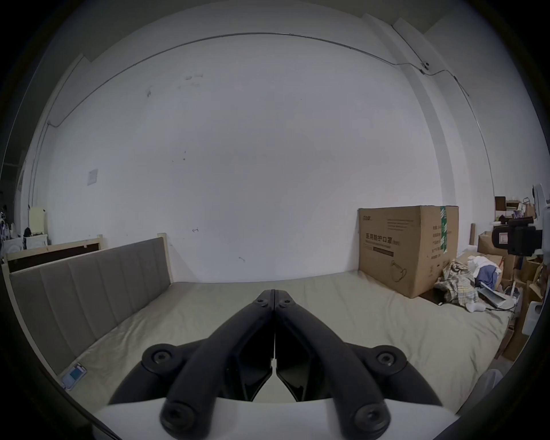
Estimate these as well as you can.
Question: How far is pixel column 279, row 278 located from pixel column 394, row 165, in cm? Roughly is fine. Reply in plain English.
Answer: They're about 143 centimetres apart.

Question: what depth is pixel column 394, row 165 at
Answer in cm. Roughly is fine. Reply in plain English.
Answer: Maybe 119 centimetres.

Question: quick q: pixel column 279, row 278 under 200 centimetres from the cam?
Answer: Yes.

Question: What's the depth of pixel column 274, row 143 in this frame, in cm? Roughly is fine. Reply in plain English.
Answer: Pixel column 274, row 143 sits about 111 centimetres away.

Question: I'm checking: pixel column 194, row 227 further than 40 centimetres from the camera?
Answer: Yes.

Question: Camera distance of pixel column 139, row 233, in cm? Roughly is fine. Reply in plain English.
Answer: Its depth is about 104 centimetres.

